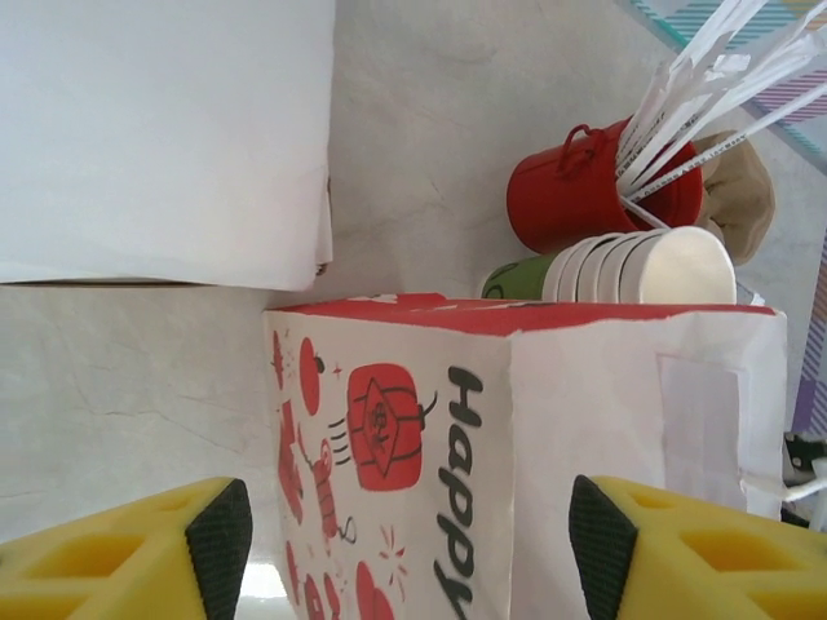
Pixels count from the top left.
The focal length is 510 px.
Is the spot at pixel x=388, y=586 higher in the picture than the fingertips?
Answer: no
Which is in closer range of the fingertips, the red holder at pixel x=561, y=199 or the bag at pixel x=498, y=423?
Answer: bag
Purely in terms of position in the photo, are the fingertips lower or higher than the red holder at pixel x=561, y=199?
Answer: lower
